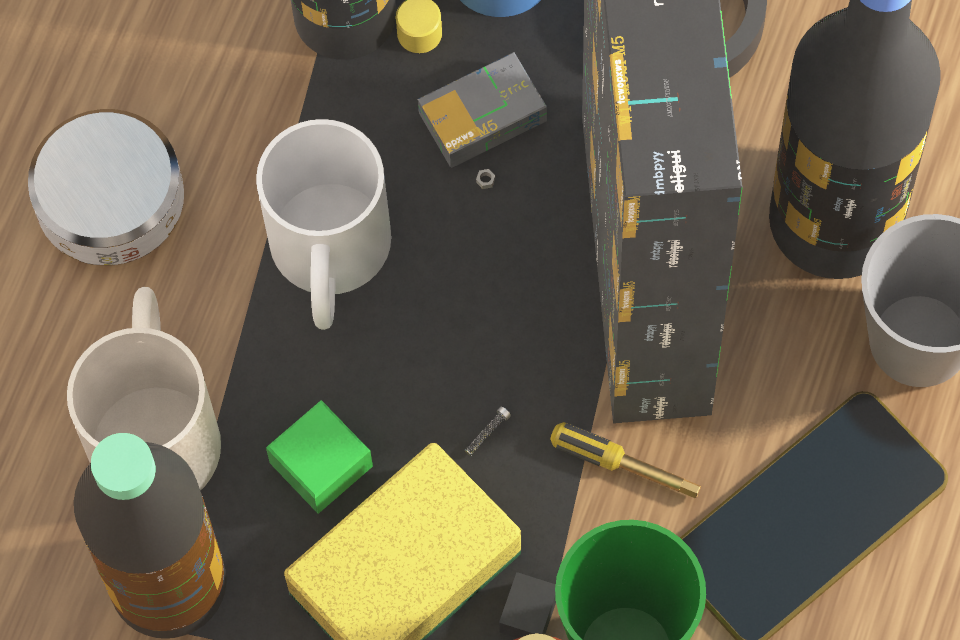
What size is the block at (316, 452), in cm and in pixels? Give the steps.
Actual span ≈ 4.5 cm
Endpoints: (292, 425), (347, 488)
Span in the image = √((347 − 292)² + (488 − 425)²) = 84 px
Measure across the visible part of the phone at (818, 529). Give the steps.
Actual span ≈ 7.2 cm
Endpoints: (766, 467), (851, 568)
Span in the image = √((851 − 766)² + (568 − 467)²) = 132 px
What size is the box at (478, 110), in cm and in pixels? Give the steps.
Actual span ≈ 6.5 cm
Endpoints: (432, 134), (533, 84)
Span in the image = √((533 − 432)² + (134 − 84)²) = 113 px
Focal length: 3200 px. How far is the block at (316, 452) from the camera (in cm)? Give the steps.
Distance from the camera = focal length × actual span / span in the image = 3200 × 4.5 / 84 = 171.4 cm
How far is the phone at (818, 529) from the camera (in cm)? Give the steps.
Distance from the camera = focal length × actual span / span in the image = 3200 × 7.2 / 132 = 174.5 cm
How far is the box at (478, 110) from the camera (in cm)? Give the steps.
Distance from the camera = focal length × actual span / span in the image = 3200 × 6.5 / 113 = 184.1 cm
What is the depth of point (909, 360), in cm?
171.8
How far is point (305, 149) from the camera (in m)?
1.771
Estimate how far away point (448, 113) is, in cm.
181.6
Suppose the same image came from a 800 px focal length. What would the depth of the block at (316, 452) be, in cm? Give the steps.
Distance from the camera = focal length × actual span / span in the image = 800 × 4.5 / 84 = 42.9 cm
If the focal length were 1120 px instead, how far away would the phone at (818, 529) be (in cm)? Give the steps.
Distance from the camera = focal length × actual span / span in the image = 1120 × 7.2 / 132 = 61.1 cm
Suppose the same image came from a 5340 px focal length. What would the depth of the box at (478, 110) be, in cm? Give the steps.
Distance from the camera = focal length × actual span / span in the image = 5340 × 6.5 / 113 = 307.2 cm
